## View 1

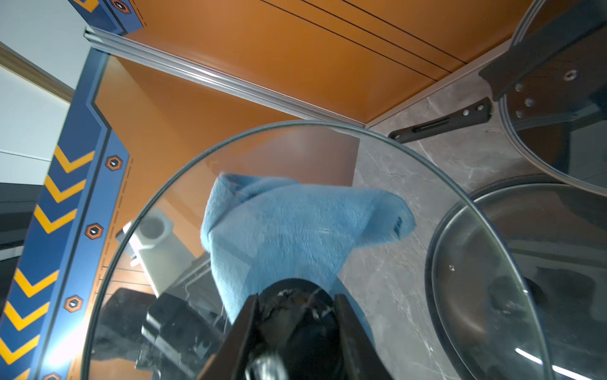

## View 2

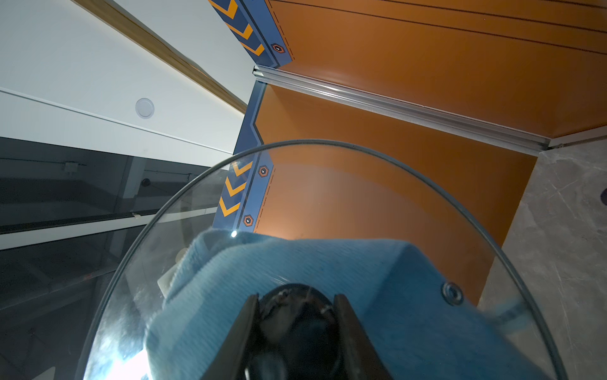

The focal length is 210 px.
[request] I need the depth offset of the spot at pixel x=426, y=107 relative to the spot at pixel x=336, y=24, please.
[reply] about 8.1 inches
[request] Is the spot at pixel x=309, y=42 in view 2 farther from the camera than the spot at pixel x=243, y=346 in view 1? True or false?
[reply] true
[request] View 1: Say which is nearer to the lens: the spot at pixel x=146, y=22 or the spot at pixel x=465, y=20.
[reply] the spot at pixel x=465, y=20
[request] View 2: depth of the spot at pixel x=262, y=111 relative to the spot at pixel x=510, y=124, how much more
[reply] about 10.0 inches
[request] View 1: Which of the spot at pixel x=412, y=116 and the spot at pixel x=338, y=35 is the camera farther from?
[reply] the spot at pixel x=412, y=116
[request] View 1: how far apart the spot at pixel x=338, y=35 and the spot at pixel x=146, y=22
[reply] about 20.1 inches
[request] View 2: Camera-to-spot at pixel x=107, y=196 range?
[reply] about 79.4 inches
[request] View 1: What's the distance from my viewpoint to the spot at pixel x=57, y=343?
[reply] about 23.6 inches
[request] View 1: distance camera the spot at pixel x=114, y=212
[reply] about 25.6 inches
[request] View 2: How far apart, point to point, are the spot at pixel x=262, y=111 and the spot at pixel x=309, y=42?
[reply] about 13.4 inches
